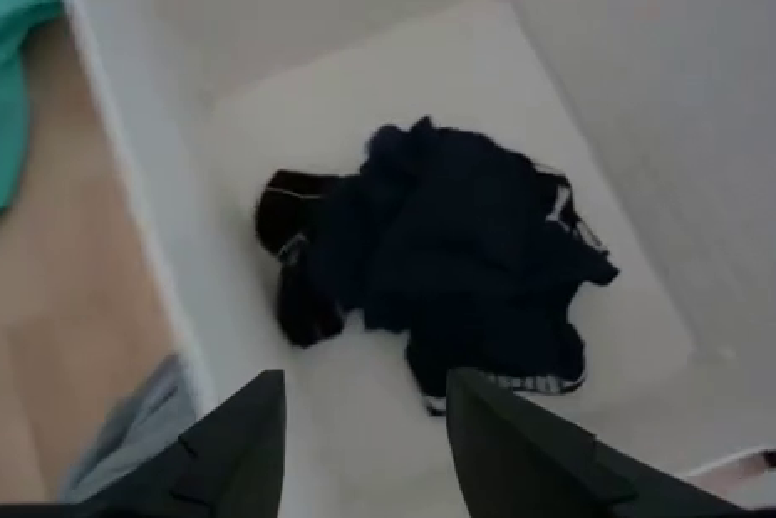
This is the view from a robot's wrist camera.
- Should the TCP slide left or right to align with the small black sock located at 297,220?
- From what I can see, left.
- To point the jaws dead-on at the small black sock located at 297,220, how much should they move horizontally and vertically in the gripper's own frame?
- Go 0.9 in to the left and 1.2 in down.
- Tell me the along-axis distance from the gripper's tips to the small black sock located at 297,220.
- Estimated 11.4 in.
